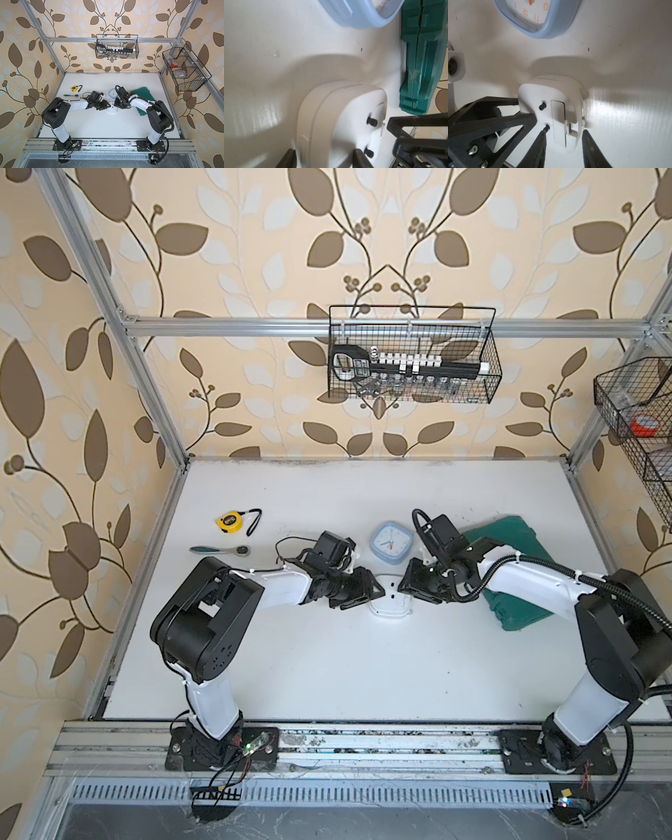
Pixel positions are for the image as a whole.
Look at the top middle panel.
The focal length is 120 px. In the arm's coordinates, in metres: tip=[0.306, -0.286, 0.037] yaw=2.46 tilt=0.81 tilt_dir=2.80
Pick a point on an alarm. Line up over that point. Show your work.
Alarm: at (320, 119)
Spot straight below the gripper: (324, 155)
Offset right in the picture ~ -0.007 m
Offset up in the picture ~ 0.033 m
Picture right, in the arm's axes = (cos(yaw), sin(yaw)) = (cos(2.46), sin(2.46)) = (-0.777, 0.630)
Picture up, in the arm's axes = (-sin(yaw), cos(yaw)) = (-0.630, -0.777)
Move = offset right * picture right + offset up * picture up = -0.007 * (-0.777, 0.630) + 0.033 * (-0.630, -0.777) = (-0.015, -0.030) m
Target = tip + move = (0.306, -0.286) + (-0.015, -0.030) = (0.291, -0.316) m
Length of the move = sqrt((-0.015)**2 + (-0.030)**2) = 0.034 m
Lined up before moving (within 0.02 m)? 0.034 >= 0.02, so no
